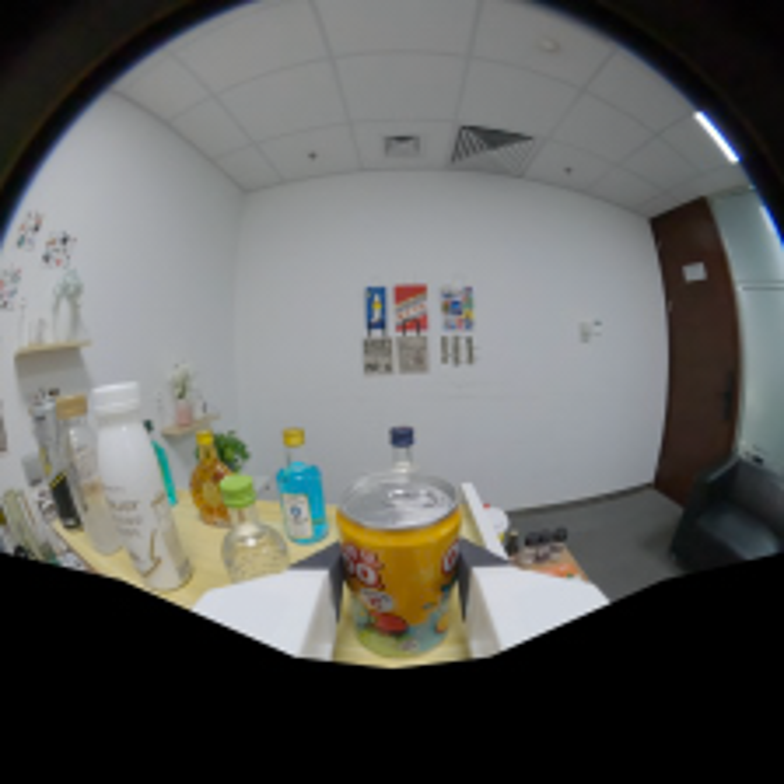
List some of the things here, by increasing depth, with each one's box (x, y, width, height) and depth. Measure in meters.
1. clear glass bottle: [220, 476, 70, 108], 0.126 m
2. blue liquid bottle: [276, 427, 53, 119], 0.223 m
3. clear glass bottle: [388, 427, 28, 45], 0.225 m
4. amber liquid bottle: [189, 430, 42, 98], 0.238 m
5. clear glass bottle: [550, 528, 17, 32], 0.566 m
6. clear glass bottle: [518, 532, 21, 35], 0.571 m
7. green potted plant: [214, 430, 38, 42], 1.328 m

